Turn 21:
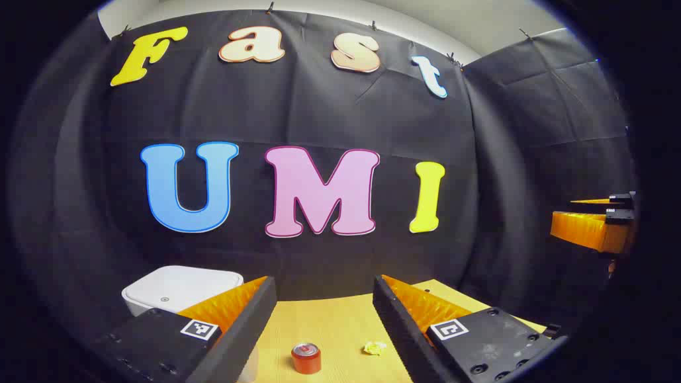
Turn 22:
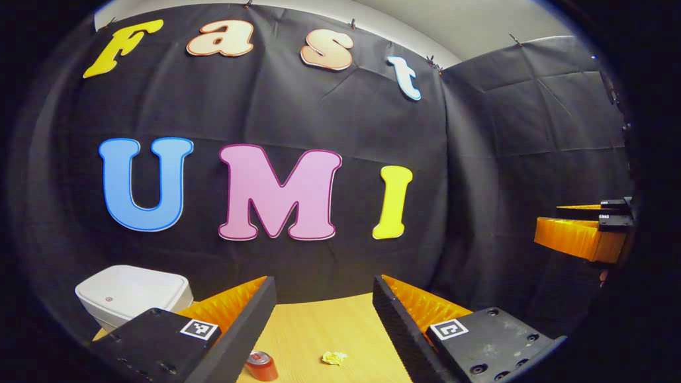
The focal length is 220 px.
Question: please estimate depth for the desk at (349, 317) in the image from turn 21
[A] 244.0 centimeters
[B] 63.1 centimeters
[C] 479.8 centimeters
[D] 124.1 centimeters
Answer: B

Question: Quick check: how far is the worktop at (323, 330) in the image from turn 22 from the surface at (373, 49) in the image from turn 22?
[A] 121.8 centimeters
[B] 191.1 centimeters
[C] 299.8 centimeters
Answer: A

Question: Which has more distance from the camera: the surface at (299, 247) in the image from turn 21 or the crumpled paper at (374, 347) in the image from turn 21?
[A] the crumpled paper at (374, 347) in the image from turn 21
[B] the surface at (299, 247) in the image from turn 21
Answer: B

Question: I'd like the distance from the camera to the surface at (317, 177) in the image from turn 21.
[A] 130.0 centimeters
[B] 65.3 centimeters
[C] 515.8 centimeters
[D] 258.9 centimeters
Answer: B

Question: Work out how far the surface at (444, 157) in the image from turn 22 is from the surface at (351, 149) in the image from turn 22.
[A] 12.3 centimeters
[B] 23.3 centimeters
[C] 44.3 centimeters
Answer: C

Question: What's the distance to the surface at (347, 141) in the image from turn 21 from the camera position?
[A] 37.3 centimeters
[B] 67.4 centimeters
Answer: B

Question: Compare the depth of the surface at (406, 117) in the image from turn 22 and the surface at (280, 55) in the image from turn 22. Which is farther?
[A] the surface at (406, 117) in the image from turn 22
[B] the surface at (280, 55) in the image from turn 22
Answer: A

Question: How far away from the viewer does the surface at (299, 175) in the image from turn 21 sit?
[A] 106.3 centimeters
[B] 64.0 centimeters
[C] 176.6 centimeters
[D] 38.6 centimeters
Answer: B

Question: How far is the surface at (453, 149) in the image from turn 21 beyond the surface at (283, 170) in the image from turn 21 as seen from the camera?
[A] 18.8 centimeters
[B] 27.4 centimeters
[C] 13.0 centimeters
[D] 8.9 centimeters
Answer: C

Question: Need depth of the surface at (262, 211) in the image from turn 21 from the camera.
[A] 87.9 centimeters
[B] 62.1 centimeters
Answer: B

